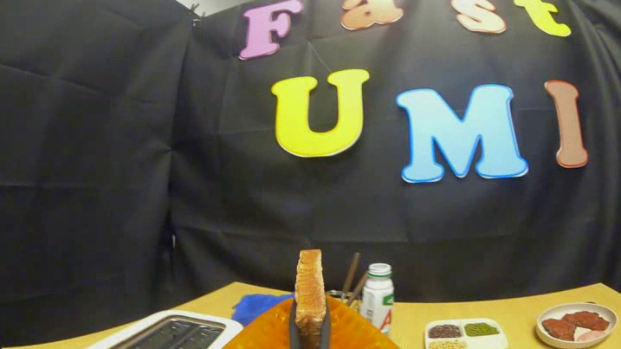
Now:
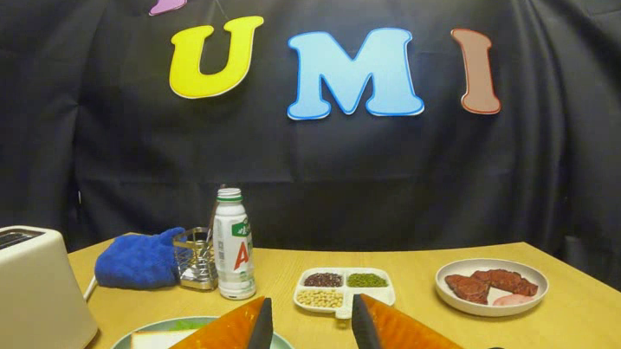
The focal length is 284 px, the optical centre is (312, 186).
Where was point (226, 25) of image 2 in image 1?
[330, 78]
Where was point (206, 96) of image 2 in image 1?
[319, 155]
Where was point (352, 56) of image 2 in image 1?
[461, 117]
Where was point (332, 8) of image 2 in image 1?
[431, 60]
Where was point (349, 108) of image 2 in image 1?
[461, 172]
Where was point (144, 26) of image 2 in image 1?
[236, 71]
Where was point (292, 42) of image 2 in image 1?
[400, 100]
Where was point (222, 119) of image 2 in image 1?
[333, 177]
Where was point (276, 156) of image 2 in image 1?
[393, 215]
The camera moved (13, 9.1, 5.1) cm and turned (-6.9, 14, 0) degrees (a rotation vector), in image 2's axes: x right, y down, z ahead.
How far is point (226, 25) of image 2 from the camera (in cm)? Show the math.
In image 1: (330, 78)
Lens distortion: too large to triangulate
Depth by eye ≈ 75.3 cm
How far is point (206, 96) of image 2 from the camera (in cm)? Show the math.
In image 1: (319, 155)
Lens distortion: too large to triangulate
Depth by eye ≈ 76.7 cm
